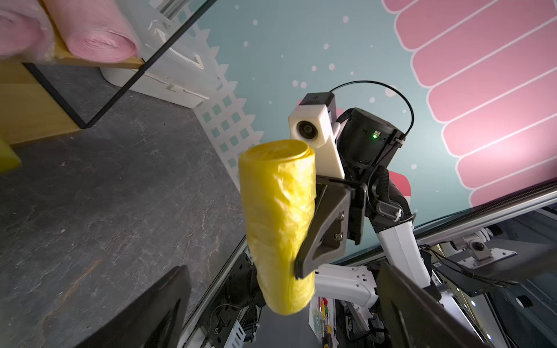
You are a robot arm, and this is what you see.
what's the forward distance to the outermost yellow roll @ 277,164 from the fingertips along the tool axis
a. 9 cm
b. 4 cm
c. 2 cm
d. 20 cm

b

What's the image-vertical offset of the pink roll @ 95,30 from the gripper's line in the wrist camera?
a. up: 11 cm
b. down: 11 cm

a

As viewed from the wrist camera, by how much is the outermost yellow roll @ 277,164 above or below the gripper's line?
a. down: 4 cm
b. up: 4 cm

b

Along the gripper's pointing direction, would the pink roll @ 95,30 lie beyond a 6.4 cm advance?
a. No
b. Yes

b

Should the end effector go left or right so it's aligned with the pink roll @ 95,30?
a. left
b. right

a

